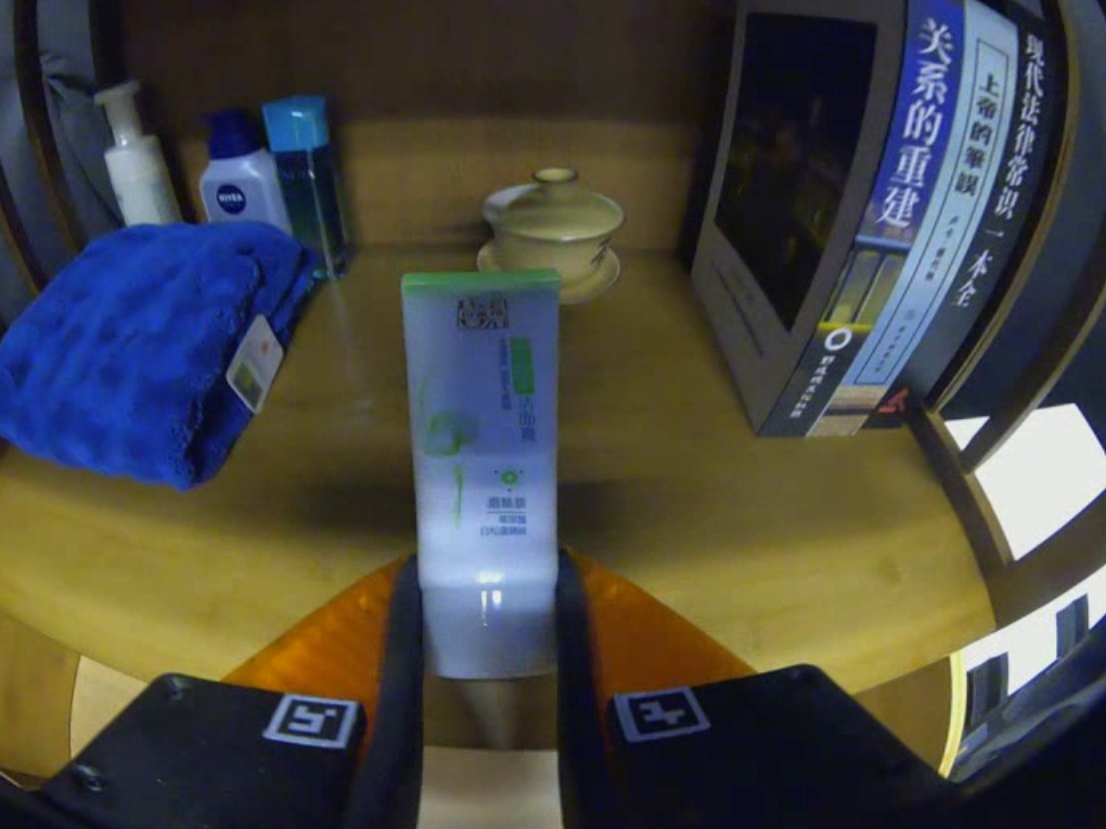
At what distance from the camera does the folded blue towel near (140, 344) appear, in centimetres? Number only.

21.3

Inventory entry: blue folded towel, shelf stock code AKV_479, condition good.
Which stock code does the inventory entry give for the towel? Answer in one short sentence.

The towel's stock code is AKV_479.

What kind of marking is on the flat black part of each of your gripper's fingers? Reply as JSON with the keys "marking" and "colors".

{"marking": "square fiducial tag", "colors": ["black", "white"]}

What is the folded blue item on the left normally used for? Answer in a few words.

Drying skin or hair

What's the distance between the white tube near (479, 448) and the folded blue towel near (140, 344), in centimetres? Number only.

19.3

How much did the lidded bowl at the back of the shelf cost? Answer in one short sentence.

I can't tell what it cost from a photo.

